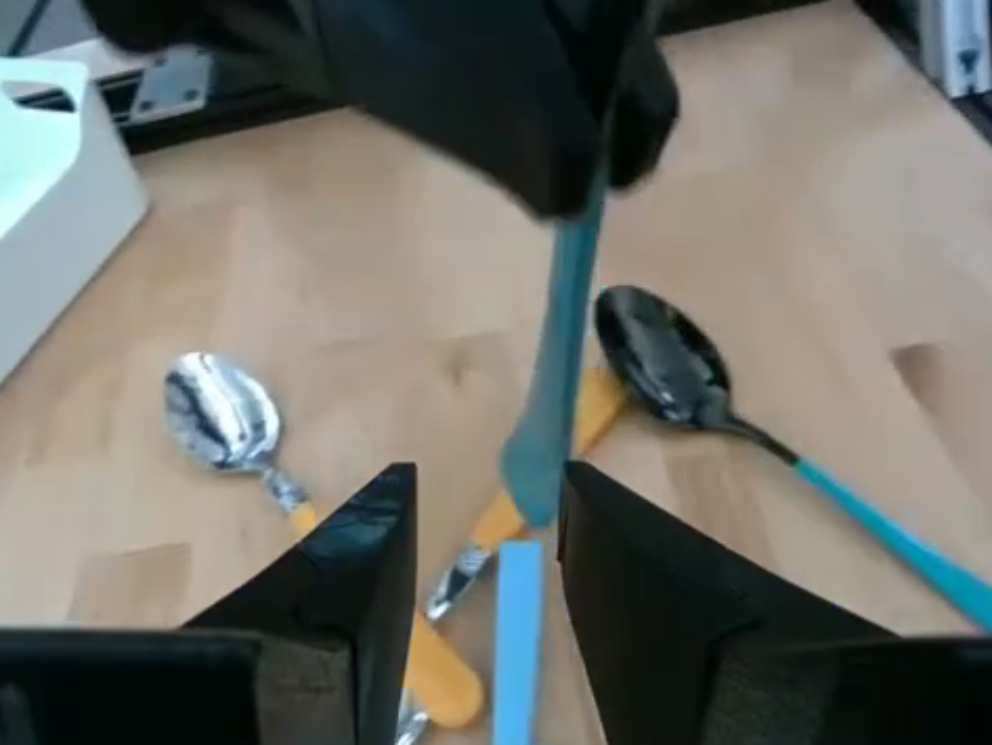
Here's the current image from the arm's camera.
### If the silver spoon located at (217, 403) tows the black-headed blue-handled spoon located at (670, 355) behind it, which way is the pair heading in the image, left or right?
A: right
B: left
B: left

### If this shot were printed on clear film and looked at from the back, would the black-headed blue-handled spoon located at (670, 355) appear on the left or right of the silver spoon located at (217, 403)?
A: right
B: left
B: left

